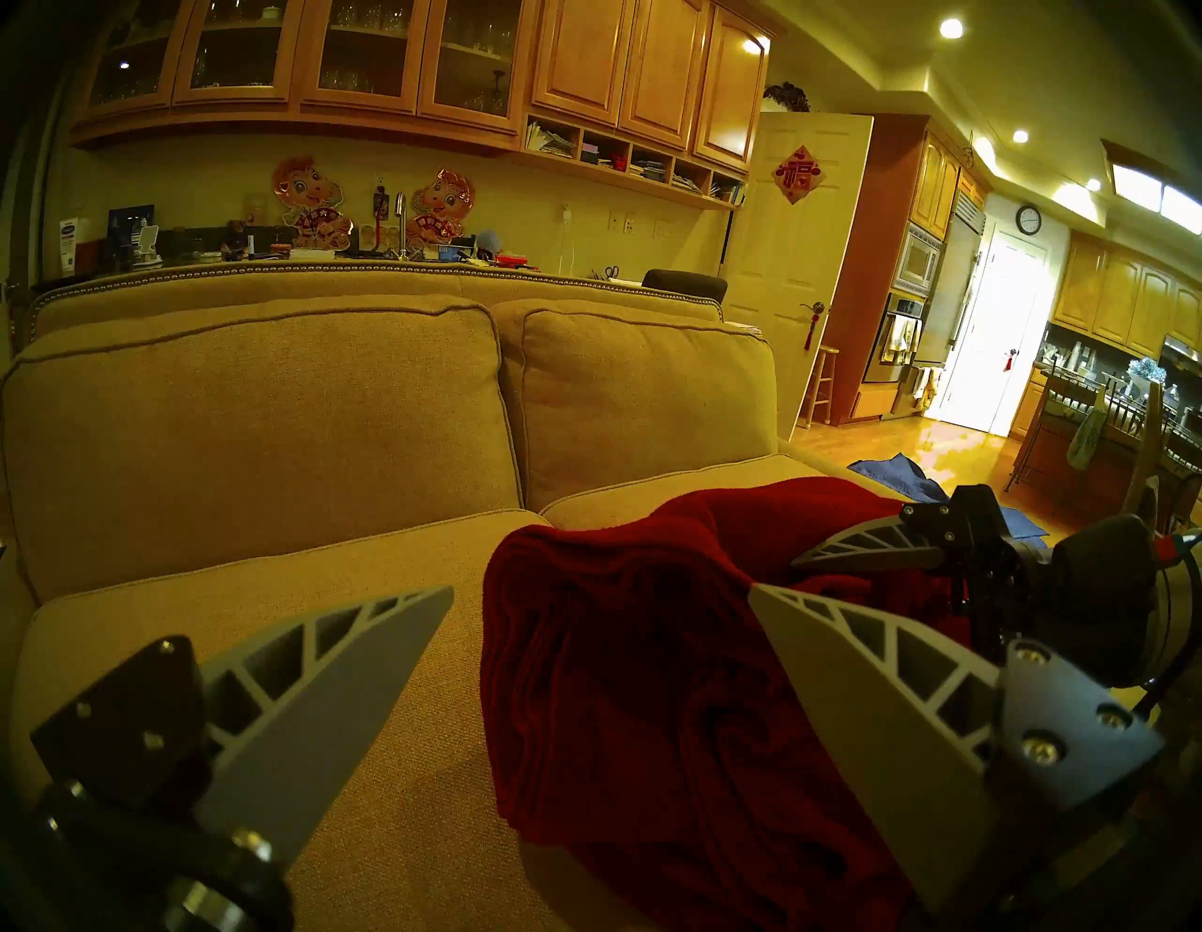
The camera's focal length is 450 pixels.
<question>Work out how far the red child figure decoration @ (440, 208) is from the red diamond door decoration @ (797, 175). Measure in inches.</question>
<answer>They're about 80 inches apart.</answer>
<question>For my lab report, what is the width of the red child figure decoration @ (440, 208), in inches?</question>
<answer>9 inches</answer>
